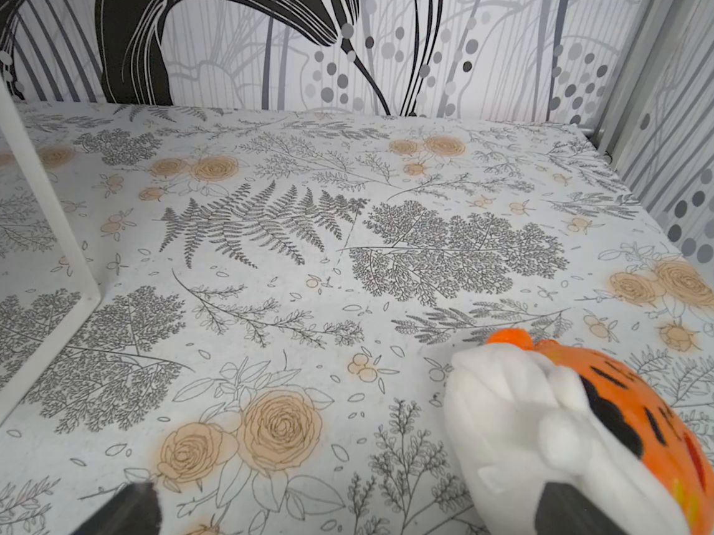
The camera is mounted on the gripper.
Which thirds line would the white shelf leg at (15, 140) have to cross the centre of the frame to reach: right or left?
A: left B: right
B
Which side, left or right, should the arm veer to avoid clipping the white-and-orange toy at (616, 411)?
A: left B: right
A
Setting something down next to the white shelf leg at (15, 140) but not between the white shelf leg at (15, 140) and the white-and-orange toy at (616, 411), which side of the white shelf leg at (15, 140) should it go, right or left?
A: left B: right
A
